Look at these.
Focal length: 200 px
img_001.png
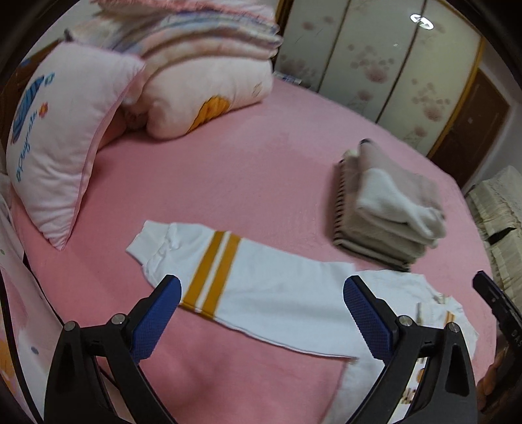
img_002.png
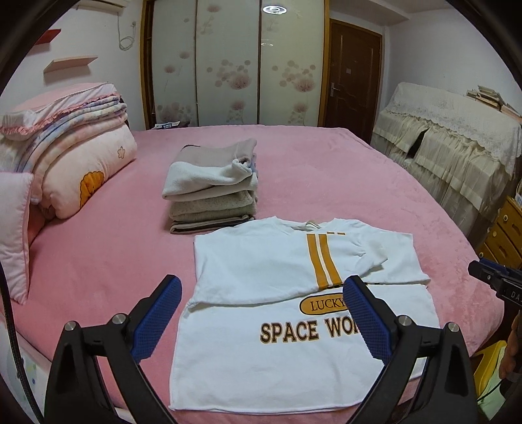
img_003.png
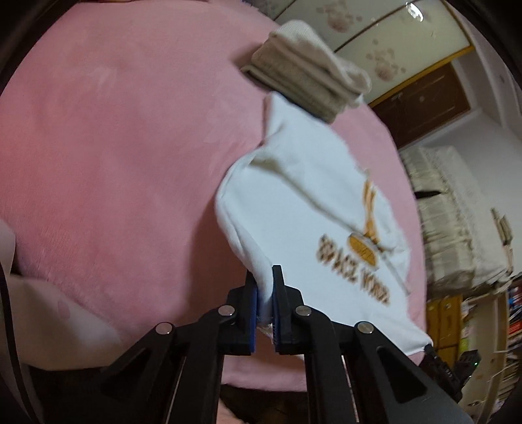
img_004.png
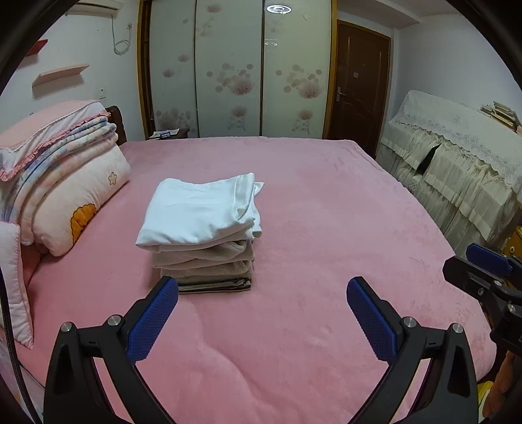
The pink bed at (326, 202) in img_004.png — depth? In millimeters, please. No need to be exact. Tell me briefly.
Roughly 742 millimetres.
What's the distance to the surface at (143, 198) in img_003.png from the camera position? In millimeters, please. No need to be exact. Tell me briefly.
139 millimetres, roughly.
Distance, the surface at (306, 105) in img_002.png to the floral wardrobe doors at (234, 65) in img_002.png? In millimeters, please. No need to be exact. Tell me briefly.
Straight line: 933 millimetres.
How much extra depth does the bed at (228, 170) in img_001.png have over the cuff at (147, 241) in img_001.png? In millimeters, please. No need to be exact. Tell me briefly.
182 millimetres farther.
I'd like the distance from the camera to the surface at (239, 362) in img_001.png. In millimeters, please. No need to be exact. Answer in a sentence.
It's roughly 243 millimetres from the lens.
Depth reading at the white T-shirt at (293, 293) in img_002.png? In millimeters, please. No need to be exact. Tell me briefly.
Depth: 353 millimetres.
